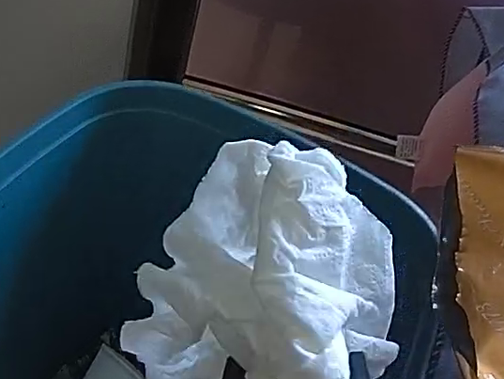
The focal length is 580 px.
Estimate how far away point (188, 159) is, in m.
0.286
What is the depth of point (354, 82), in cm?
68.2
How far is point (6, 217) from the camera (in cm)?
22.7
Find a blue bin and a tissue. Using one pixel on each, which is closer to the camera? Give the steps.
Blue bin: at (17, 268), depth: about 25.2 cm
Tissue: at (278, 276), depth: about 11.2 cm
Depths: 11.2 < 25.2
Closer to the camera: tissue
